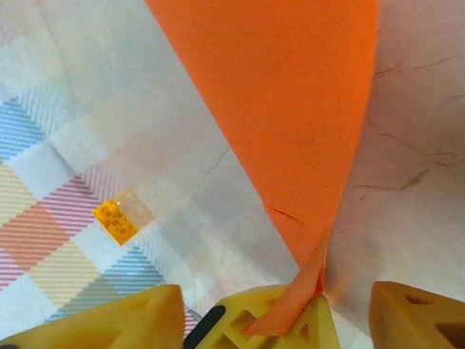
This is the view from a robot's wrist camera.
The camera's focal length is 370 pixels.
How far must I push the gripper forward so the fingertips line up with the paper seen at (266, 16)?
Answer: around 0.036 metres
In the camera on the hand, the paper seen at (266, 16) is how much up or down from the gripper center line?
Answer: 0.064 metres up
